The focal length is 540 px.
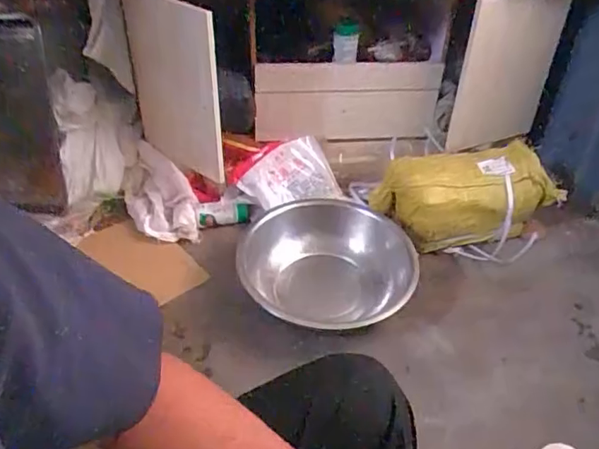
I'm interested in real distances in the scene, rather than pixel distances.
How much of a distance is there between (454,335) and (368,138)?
1.892 ft

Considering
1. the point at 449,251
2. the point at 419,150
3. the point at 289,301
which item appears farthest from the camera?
the point at 419,150

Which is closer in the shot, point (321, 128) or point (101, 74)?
point (101, 74)

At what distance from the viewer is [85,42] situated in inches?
46.78

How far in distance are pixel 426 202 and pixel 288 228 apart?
32.0cm

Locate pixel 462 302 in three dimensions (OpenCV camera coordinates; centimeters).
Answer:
(35.6, 17.1, 119.1)

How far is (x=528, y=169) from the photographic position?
1.313 m

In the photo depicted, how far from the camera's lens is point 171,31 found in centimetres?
108.2

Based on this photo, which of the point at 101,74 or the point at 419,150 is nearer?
the point at 101,74

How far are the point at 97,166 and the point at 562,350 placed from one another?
1.077 meters

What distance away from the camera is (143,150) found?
1.310 meters

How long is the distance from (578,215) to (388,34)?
70.1cm

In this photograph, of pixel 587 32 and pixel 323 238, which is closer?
pixel 323 238

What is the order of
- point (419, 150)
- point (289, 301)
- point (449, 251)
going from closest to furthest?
point (289, 301) → point (449, 251) → point (419, 150)

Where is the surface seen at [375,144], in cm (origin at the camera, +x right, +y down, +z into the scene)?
(20.3, -21.5, 145.8)

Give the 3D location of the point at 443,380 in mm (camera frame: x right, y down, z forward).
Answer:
(274, 297, 1032)

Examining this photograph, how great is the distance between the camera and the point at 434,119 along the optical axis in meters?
1.429

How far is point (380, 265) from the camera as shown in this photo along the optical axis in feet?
3.892

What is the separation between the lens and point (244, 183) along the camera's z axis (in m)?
1.284

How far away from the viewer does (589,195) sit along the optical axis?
1447 millimetres

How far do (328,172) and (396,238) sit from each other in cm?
27.9

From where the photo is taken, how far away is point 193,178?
4.430ft

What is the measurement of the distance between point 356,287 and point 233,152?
46.8 cm
